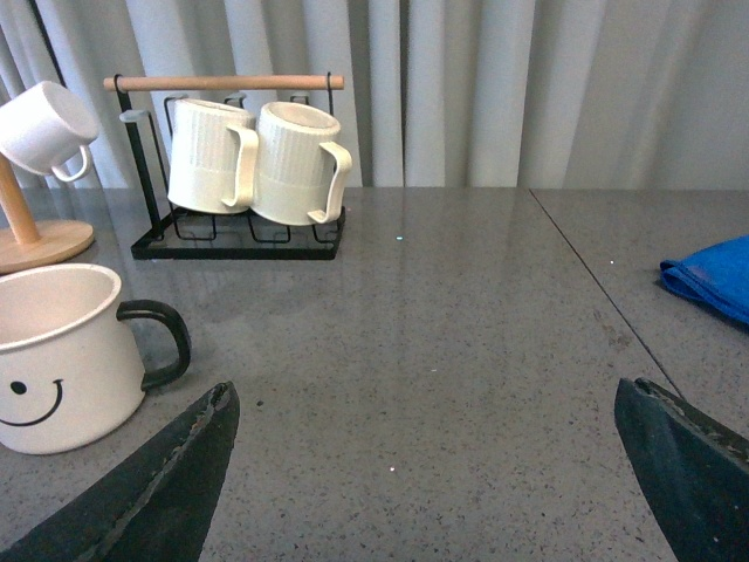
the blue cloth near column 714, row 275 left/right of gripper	right
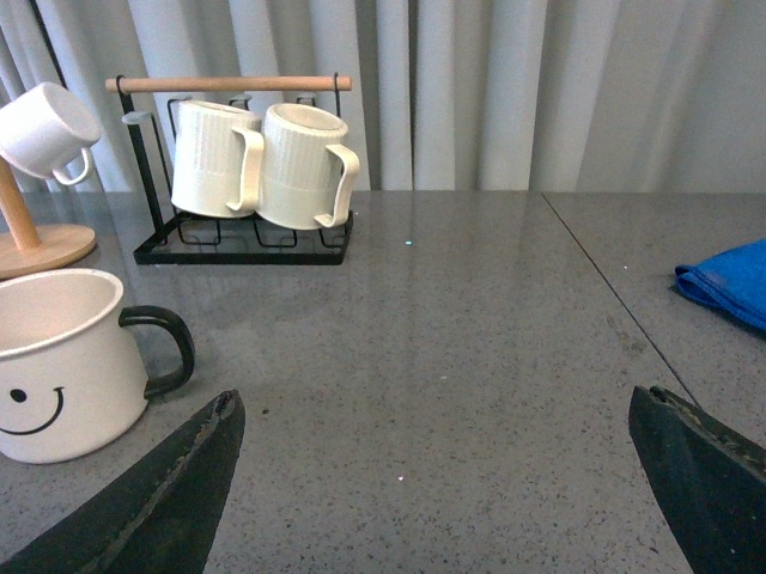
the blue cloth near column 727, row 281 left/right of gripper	right
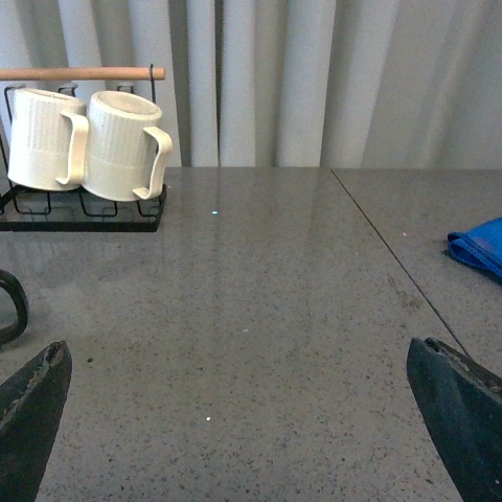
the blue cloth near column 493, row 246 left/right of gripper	right
